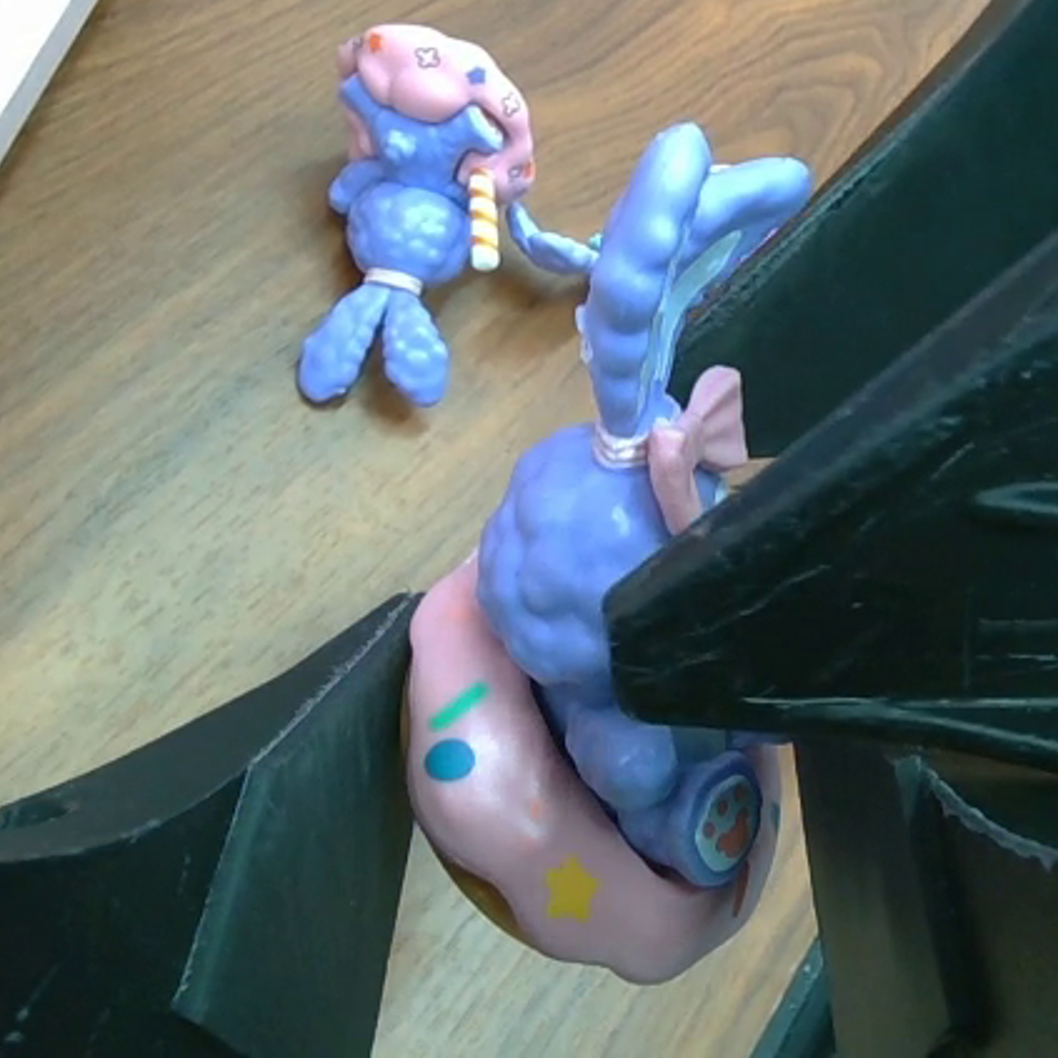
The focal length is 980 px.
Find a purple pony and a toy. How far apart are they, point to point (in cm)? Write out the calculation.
Purple pony: at (604, 493), depth ≈ 10.5 cm
Toy: at (441, 131), depth ≈ 24.9 cm
Gap across the image ≈ 10.2 cm
Depth gap = 24.9 − 10.5 = 14.4 cm
Total distance = √(gap across the image² + depth gap²) = √(10.2² + 14.4²) = 17.6 cm
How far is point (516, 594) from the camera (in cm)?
10.6
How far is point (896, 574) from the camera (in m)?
0.073
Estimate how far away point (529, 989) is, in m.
0.233
